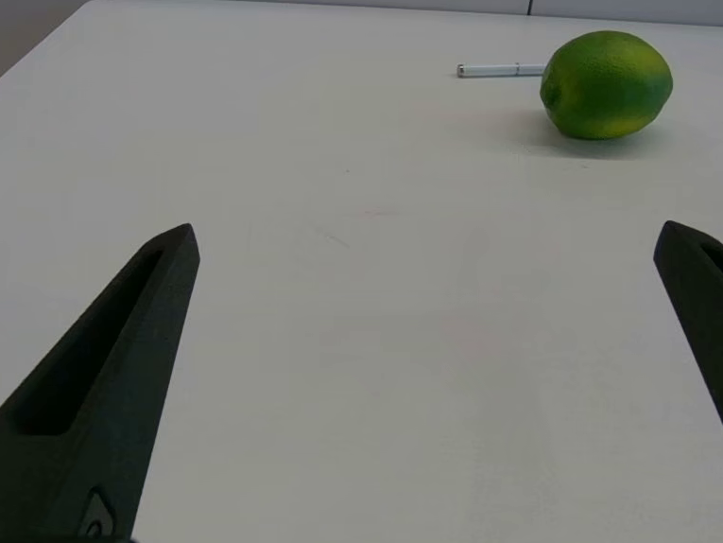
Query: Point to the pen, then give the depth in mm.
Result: 497,70, 474 mm
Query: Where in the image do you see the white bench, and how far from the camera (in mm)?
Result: 303,231, 322 mm
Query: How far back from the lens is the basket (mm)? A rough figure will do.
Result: I don't see any basket in this image.
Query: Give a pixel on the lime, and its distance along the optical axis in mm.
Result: 606,83, 360 mm
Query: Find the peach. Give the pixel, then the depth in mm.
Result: I can't see the peach here.
